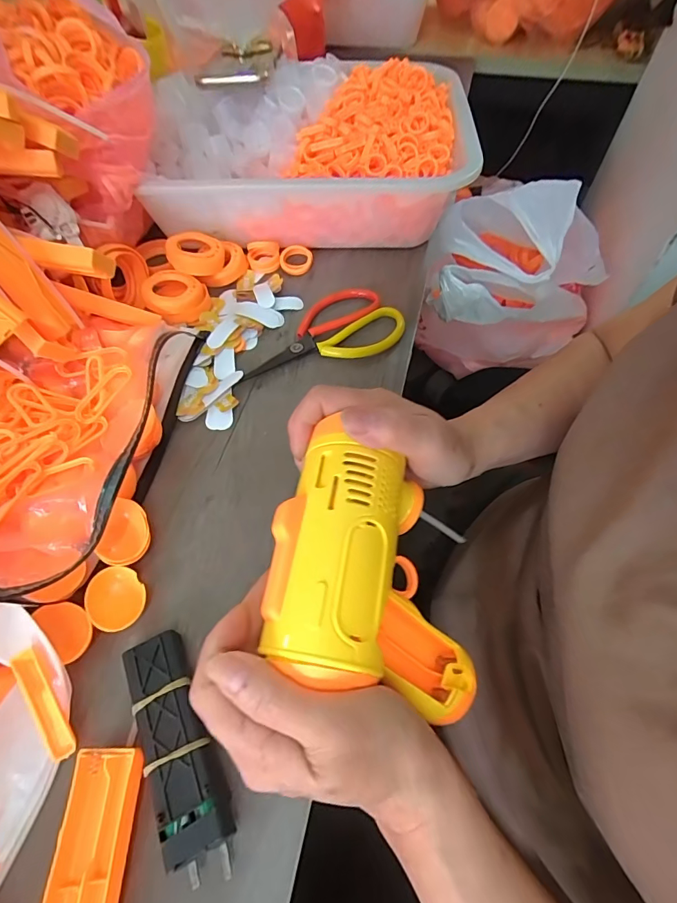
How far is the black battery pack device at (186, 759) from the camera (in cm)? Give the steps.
Edges: (146, 639), (199, 884)
Physical size ≈ 13.9 cm
Size in the image = √((199 - 146)² + (884 - 639)²) = 251 px
Focal length ≈ 420 px
Distance from the camera = focal length · physical size / size in the image = 420 · 13.9 / 251 = 23.3 cm
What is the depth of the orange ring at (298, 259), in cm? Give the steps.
Edges: (279, 260), (313, 260)
Physical size ≈ 3.7 cm
Size in the image = 313 - 279 = 34 px
Distance from the camera = focal length · physical size / size in the image = 420 · 3.7 / 34 = 45.7 cm
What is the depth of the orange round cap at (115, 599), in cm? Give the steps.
Edges: (115, 566), (115, 633)
Physical size ≈ 4.4 cm
Size in the image = 633 - 566 = 67 px
Distance from the camera = focal length · physical size / size in the image = 420 · 4.4 / 67 = 27.6 cm
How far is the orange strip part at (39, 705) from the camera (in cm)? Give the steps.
Edges: (19, 653), (68, 757)
Physical size ≈ 6.6 cm
Size in the image = √((68 - 19)² + (757 - 653)²) = 115 px
Distance from the camera = focal length · physical size / size in the image = 420 · 6.6 / 115 = 24.1 cm
